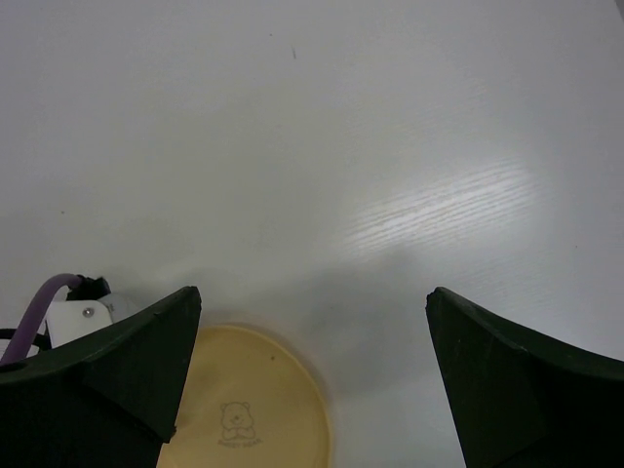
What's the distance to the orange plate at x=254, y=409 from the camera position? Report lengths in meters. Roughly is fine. ~0.36 m.
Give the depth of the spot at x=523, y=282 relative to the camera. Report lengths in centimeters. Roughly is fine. ~32 cm.
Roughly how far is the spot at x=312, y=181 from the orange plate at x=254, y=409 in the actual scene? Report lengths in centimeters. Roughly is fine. ~22 cm.
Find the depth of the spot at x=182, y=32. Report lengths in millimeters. ~394 mm.
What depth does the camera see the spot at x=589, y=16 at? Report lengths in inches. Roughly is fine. ~13 in.
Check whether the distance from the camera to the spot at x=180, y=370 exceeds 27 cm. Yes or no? No.
